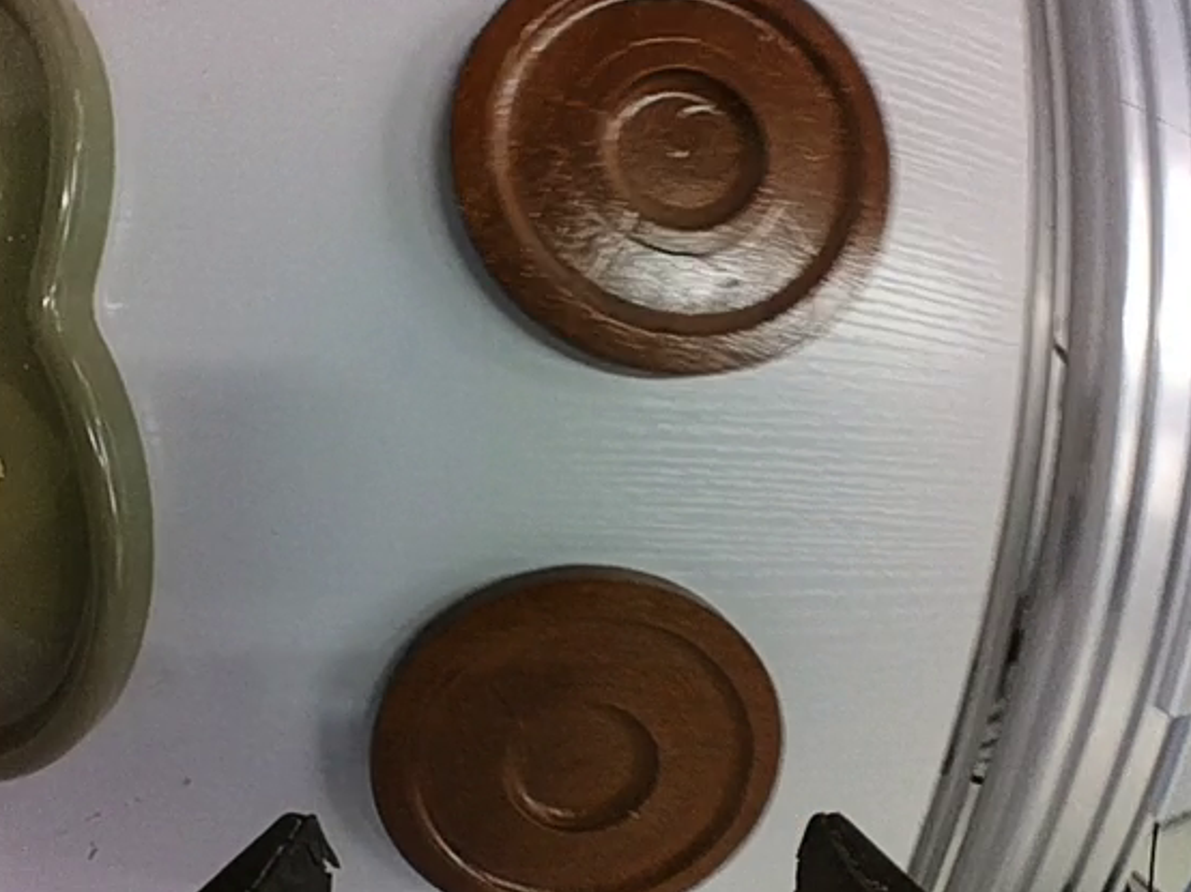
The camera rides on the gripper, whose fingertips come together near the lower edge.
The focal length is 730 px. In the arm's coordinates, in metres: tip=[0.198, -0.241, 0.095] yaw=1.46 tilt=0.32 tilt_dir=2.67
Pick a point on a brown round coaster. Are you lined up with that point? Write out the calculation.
Brown round coaster: at (577, 749)
Going straight down, the gripper lands at: (528, 644)
Error right in the picture: about 0.013 m
Error up in the picture: about -0.033 m
Picture right, in the arm's axes = (cos(yaw), sin(yaw)) = (cos(1.46), sin(1.46)) = (0.111, 0.994)
Picture up, in the arm's axes = (-sin(yaw), cos(yaw)) = (-0.994, 0.111)
Move = error right * picture right + error up * picture up = 0.013 * (0.111, 0.994) + (-0.033) * (-0.994, 0.111) = (0.034, 0.009) m
New position = tip + move = (0.198, -0.241) + (0.034, 0.009) = (0.232, -0.232) m
Length of the move = sqrt(0.034^2 + 0.009^2) = 0.035 m
Lined up (within 0.02 m)? 0.035 >= 0.02, so no
